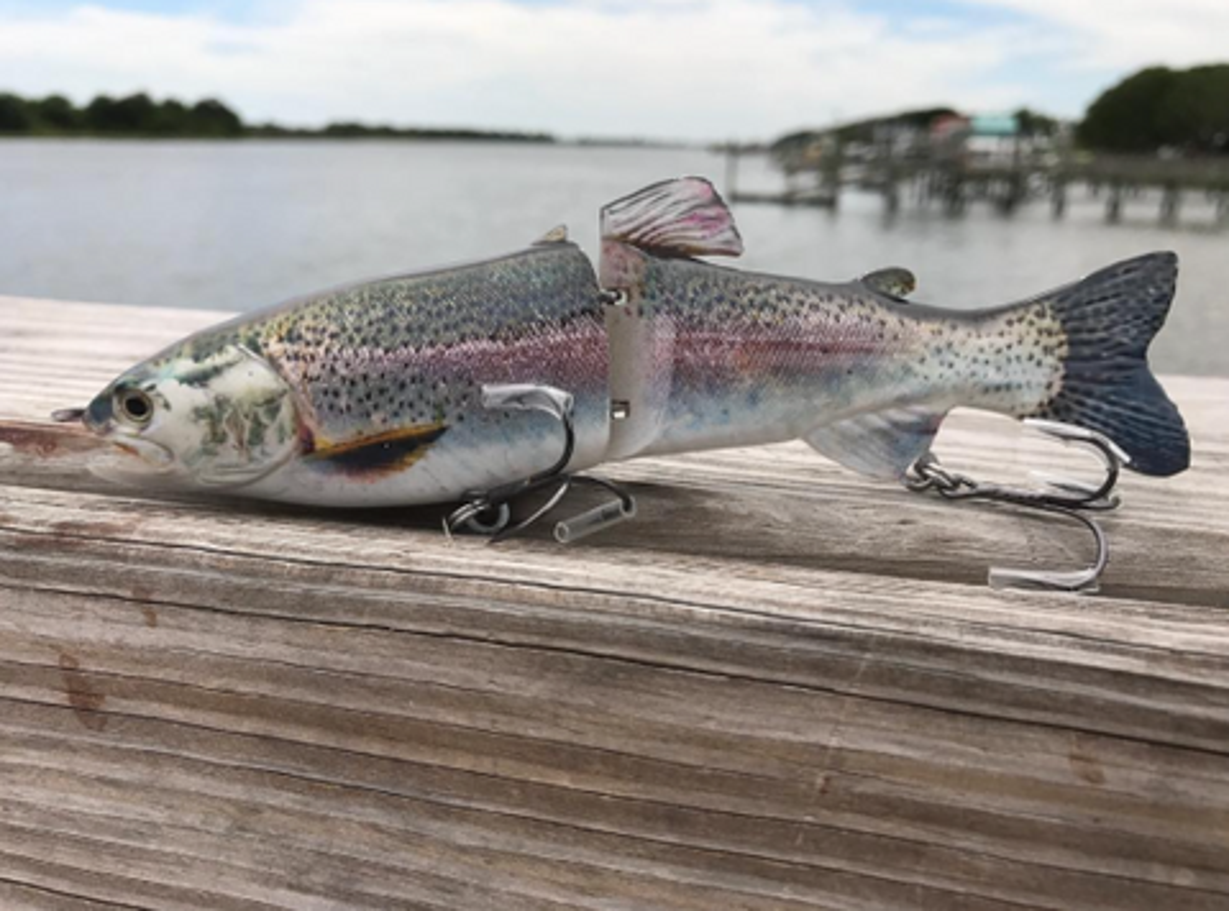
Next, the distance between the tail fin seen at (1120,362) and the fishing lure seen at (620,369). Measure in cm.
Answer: roughly 9.2 cm
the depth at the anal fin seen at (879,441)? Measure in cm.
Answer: Roughly 30.1 cm from the viewpoint.
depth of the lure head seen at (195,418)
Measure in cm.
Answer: Its depth is about 27.8 cm.
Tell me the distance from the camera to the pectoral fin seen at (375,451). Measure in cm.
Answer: I'd say 28.1 cm.
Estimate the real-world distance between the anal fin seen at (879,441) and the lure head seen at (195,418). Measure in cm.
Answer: It's about 12.4 cm.
